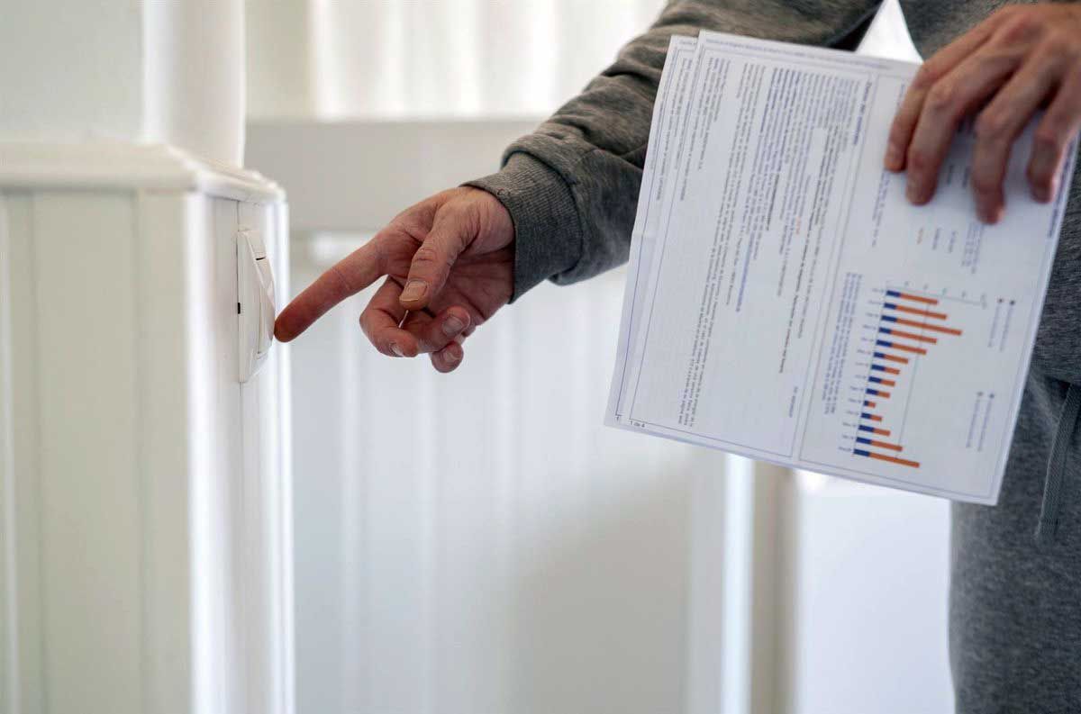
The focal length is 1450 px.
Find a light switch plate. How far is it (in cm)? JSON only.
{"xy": [253, 302], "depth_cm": 83.2}
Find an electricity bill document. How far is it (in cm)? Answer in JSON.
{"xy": [823, 279], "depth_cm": 74.9}
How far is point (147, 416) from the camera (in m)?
0.723
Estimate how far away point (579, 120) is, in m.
0.910
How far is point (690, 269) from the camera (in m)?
0.771
